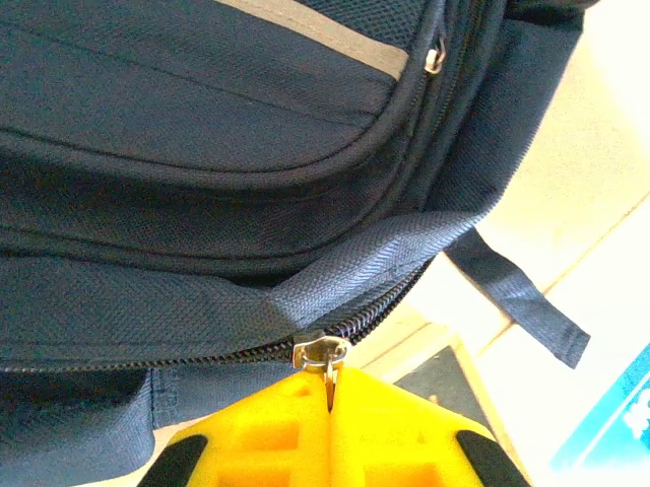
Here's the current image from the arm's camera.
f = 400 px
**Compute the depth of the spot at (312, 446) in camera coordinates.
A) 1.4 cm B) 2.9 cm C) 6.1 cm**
C) 6.1 cm

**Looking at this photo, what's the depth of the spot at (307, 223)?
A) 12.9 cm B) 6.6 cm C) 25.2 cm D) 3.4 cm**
A) 12.9 cm

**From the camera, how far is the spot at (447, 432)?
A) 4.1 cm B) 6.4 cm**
B) 6.4 cm

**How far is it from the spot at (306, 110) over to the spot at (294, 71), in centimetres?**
1.2 cm.

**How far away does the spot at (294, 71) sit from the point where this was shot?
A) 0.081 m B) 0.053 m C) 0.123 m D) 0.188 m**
C) 0.123 m

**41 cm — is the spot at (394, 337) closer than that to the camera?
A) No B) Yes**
B) Yes

